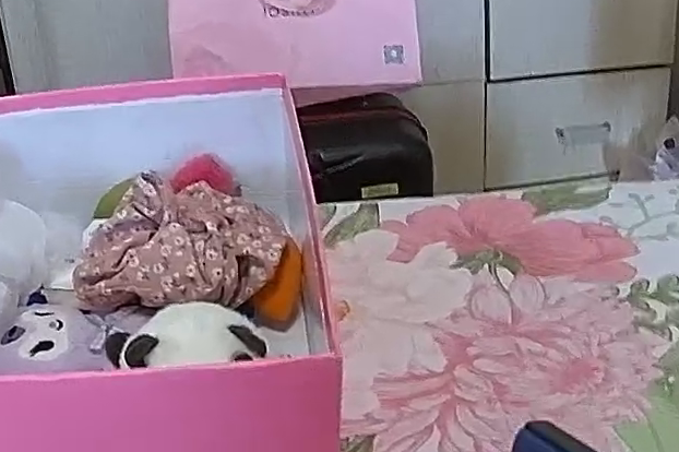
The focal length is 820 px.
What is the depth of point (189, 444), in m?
0.27
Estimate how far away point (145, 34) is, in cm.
114.4
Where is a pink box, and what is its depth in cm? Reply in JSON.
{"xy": [69, 428], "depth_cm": 26.6}
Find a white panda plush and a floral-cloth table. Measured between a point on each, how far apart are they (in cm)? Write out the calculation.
White panda plush: at (194, 335), depth ≈ 33.3 cm
Floral-cloth table: at (616, 330), depth ≈ 42.5 cm
Gap across the image ≈ 23.1 cm
Depth gap = 42.5 − 33.3 = 9.2 cm
Distance = √(gap across the image² + depth gap²) = √(23.1² + 9.2²) = 24.9 cm
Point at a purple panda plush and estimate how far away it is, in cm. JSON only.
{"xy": [42, 335], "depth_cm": 40.0}
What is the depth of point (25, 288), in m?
0.42
